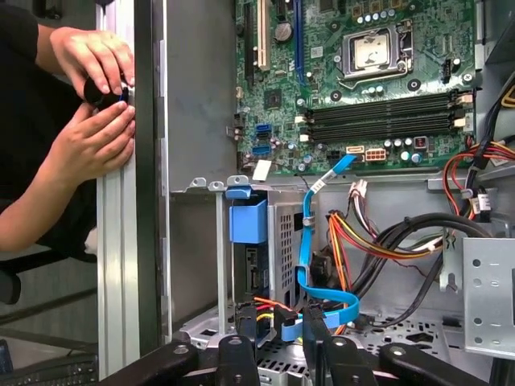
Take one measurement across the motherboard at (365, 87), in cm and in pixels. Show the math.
Actual size: about 24.5 cm
Opposite edges: (236, 87), (473, 87)
Size in pixels = 473 - 236 = 237 px
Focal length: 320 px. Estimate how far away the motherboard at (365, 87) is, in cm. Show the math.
Distance from the camera = focal length * actual size / size in pixels = 320 * 24.5 / 237 = 33.1 cm
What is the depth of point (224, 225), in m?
0.241
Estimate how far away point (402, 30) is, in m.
0.309
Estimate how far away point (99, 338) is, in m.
0.518
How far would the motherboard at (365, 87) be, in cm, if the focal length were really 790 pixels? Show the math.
Distance from the camera = focal length * actual size / size in pixels = 790 * 24.5 / 237 = 81.7 cm
